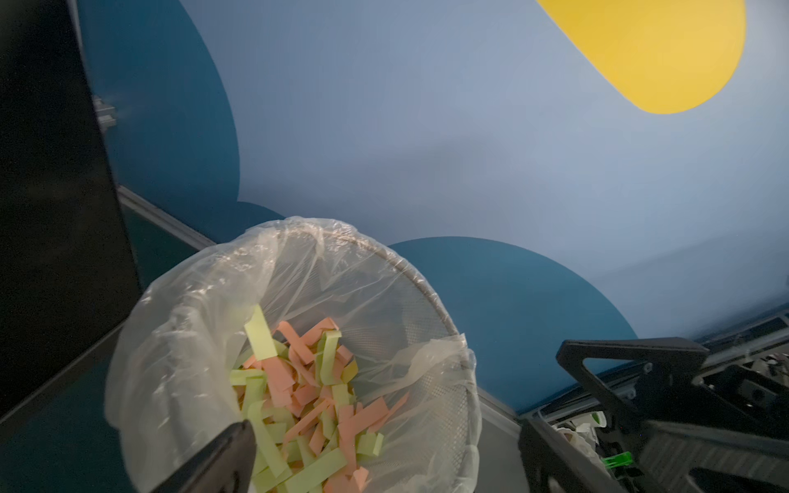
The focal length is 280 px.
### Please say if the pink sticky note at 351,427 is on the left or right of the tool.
left

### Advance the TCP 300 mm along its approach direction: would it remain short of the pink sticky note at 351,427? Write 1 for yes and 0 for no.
0

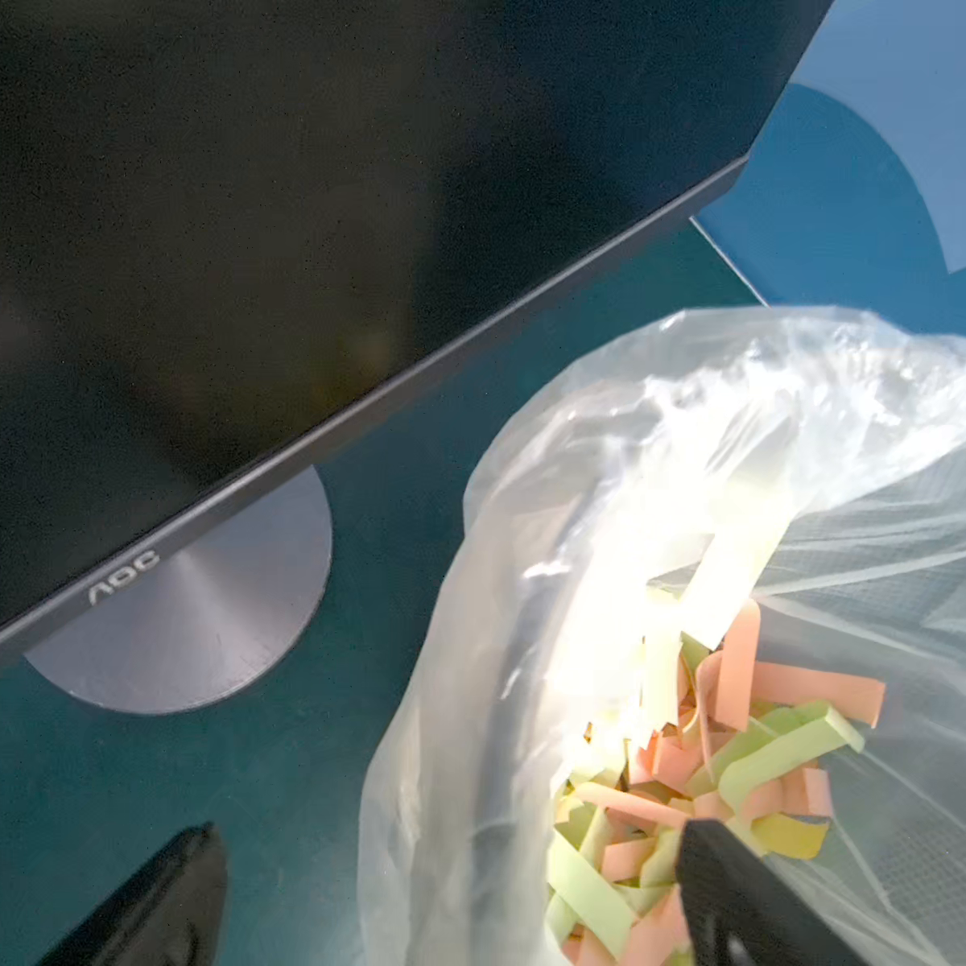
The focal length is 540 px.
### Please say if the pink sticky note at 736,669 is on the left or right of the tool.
right

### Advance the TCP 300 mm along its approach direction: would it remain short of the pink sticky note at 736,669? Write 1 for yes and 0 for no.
0

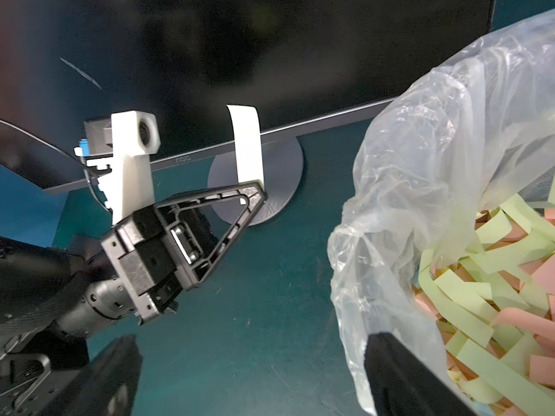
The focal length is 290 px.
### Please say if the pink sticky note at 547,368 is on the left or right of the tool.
right

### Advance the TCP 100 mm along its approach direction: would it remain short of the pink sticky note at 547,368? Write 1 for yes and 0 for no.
0

